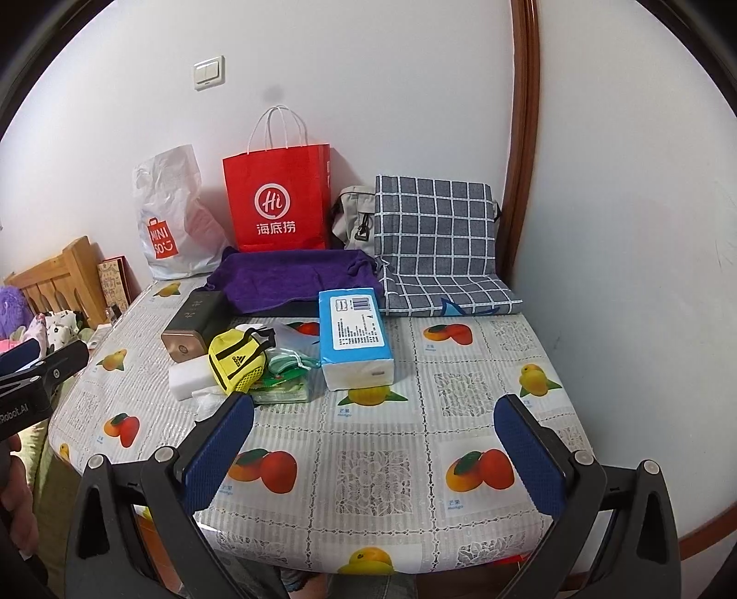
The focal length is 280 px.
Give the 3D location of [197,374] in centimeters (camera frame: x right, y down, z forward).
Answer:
(-24.3, 8.4, 32.5)

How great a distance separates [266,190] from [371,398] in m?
0.484

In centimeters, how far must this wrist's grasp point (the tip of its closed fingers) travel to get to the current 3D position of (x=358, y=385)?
24.0

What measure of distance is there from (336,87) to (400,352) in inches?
23.80

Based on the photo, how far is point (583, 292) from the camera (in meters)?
0.453

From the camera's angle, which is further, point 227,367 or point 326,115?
point 326,115

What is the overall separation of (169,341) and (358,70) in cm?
67.8

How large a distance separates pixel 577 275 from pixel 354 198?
0.502m

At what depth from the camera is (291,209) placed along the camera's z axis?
0.577m

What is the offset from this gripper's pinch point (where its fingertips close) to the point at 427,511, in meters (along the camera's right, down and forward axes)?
(0.051, 0.164, 0.102)

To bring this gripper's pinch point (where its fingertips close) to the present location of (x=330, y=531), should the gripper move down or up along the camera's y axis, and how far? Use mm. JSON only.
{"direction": "down", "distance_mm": 176}

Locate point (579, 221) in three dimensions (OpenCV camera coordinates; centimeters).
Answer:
(41.2, -18.6, 44.2)

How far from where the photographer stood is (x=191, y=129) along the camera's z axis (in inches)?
20.02

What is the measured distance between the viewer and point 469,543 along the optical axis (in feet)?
0.651

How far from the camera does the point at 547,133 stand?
0.475m

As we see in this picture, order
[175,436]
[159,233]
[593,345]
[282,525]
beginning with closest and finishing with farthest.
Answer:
[282,525]
[175,436]
[593,345]
[159,233]

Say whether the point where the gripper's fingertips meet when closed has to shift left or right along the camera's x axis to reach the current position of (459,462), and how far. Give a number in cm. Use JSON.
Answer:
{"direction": "right", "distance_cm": 9.3}

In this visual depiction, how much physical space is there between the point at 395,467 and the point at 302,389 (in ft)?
0.478

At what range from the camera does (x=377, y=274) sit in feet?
1.840

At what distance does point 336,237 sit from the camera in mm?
668

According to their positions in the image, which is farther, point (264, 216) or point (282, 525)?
point (264, 216)

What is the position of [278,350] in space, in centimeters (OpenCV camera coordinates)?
(-12.4, 4.7, 34.3)

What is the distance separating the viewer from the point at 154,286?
567 millimetres

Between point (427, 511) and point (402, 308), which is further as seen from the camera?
point (402, 308)

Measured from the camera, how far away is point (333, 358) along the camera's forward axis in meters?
0.334

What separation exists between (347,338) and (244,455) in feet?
0.646

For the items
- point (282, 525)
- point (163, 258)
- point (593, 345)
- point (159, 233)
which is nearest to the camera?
point (282, 525)
